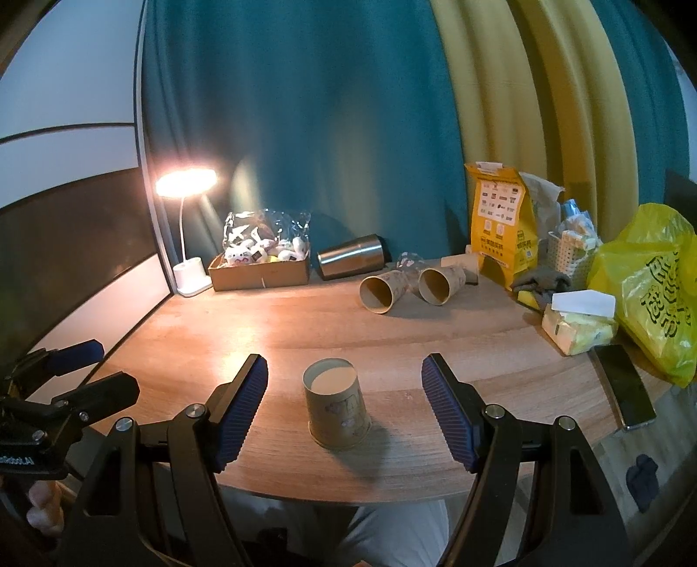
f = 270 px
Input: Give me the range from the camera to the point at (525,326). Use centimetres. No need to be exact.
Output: It's 38 cm away.
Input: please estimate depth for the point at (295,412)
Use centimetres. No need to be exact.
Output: Somewhere near 30 cm.
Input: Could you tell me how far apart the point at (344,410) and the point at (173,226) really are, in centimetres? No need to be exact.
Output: Close to 68 cm.
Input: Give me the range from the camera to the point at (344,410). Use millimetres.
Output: It's 235 mm away.
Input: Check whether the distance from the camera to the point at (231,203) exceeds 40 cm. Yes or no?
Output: Yes.
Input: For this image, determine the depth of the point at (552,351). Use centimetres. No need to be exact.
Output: 32 cm.
